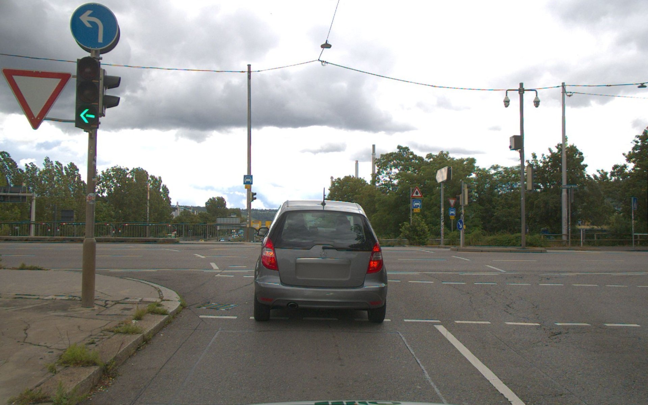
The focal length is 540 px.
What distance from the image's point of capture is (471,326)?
7.26 m

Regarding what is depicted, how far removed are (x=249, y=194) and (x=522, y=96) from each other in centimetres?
2133

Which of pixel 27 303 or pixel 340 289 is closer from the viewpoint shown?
pixel 340 289

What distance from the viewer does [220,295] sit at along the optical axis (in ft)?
30.3

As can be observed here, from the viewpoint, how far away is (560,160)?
4206 centimetres

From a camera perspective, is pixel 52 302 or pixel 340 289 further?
pixel 52 302

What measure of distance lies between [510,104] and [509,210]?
22.6 metres

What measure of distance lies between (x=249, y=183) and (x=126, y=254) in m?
18.9

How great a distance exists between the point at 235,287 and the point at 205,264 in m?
4.16

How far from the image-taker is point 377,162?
6873 cm

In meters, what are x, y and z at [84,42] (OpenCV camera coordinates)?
(-3.24, -1.98, 7.20)

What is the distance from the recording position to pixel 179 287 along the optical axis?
31.7 ft

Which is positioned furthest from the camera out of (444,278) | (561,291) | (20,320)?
(444,278)

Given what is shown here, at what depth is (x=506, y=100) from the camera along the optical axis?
2157 cm

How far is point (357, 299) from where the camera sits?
646 cm

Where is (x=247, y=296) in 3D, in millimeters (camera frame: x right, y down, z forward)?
(-1354, 1545, 9063)

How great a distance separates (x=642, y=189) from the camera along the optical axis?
37.5m

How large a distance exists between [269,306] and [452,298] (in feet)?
13.6

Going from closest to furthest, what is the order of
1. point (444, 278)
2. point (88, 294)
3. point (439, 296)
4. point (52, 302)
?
point (52, 302), point (88, 294), point (439, 296), point (444, 278)

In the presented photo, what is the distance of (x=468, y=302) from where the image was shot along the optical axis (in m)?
9.13

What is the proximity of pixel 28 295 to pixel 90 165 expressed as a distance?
89.0 inches

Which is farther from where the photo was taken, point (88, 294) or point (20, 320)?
point (88, 294)

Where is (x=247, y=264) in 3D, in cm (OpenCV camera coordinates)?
(-214, 161, 1425)
